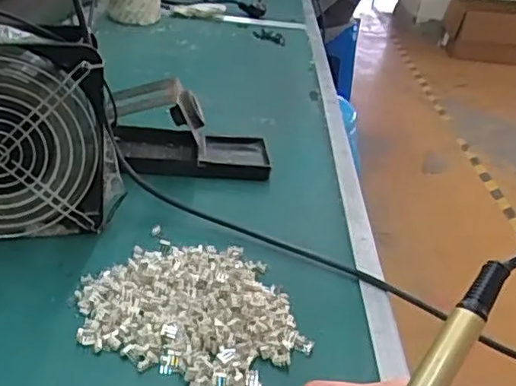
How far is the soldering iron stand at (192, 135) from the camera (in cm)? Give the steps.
Edges: (112, 131), (264, 140)
True size ≈ 14.4 cm
Size in pixels = √((264 − 112)² + (140 − 131)²) = 152 px
Focal length ≈ 600 px
Distance = focal length × true size / size in pixels = 600 × 14.4 / 152 = 56.8 cm
